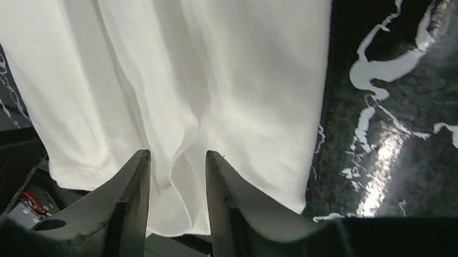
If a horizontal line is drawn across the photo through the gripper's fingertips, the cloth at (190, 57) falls above it.
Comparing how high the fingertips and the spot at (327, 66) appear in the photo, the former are lower.
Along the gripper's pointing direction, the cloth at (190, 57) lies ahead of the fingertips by 0.051 meters.
